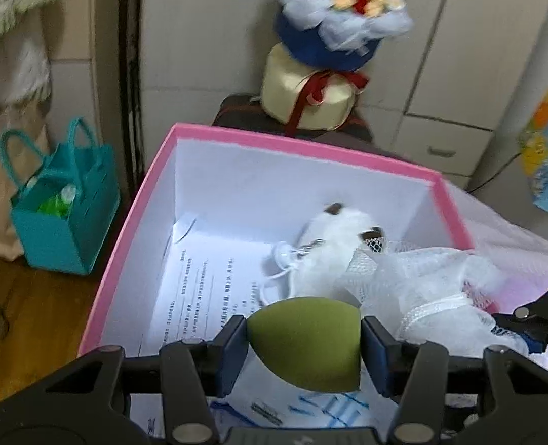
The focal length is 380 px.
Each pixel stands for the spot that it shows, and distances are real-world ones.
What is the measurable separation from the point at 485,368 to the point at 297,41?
2.013 feet

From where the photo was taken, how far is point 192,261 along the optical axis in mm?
299

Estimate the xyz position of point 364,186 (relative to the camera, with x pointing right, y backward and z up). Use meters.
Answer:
(0.067, -0.276, 0.028)

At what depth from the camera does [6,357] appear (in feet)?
2.586

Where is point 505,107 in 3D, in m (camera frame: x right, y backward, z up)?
(0.692, -0.949, 0.357)

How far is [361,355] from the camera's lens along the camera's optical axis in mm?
131

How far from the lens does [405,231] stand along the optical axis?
0.297 metres

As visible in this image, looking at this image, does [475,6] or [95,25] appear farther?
[95,25]

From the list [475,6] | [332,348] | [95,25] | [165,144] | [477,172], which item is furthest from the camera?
[477,172]

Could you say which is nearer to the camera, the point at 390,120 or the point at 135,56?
the point at 135,56

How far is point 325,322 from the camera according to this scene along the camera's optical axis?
133 millimetres

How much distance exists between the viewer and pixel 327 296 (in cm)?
24.4

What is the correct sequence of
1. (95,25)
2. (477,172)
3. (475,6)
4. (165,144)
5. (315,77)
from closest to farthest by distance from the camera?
1. (165,144)
2. (315,77)
3. (475,6)
4. (95,25)
5. (477,172)

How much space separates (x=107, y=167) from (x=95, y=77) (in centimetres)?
27.3

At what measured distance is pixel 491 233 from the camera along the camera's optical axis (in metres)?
0.409

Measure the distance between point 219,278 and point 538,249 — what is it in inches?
16.11

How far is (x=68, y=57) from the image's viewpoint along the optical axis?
851 mm

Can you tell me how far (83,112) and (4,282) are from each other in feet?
1.864

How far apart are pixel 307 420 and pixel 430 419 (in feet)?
0.533

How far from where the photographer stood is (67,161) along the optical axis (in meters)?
0.854

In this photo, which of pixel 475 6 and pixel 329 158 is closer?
pixel 329 158

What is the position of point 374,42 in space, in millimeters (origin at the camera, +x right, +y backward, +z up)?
(173, -602, 323)

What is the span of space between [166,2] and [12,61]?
1.418ft
